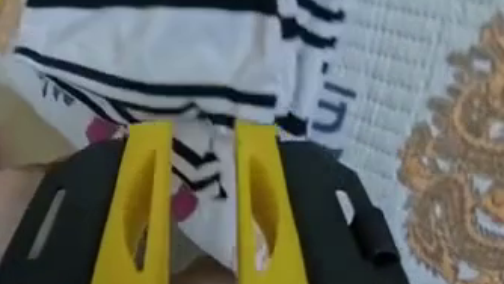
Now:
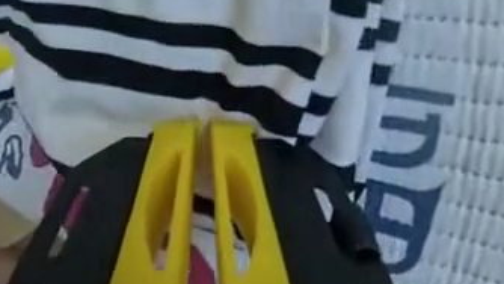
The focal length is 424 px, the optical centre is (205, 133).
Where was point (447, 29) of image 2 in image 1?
[357, 53]
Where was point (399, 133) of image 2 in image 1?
[324, 111]
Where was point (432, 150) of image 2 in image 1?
[340, 124]
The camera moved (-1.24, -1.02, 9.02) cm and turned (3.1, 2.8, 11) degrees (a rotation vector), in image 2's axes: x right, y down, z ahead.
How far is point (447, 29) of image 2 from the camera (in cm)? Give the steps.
In image 1: (357, 53)
Lens distortion: too large to triangulate
Depth by eye ≈ 10.4 cm
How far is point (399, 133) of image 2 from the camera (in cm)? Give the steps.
In image 1: (324, 111)
Lens distortion: too large to triangulate
Depth by eye ≈ 12.2 cm
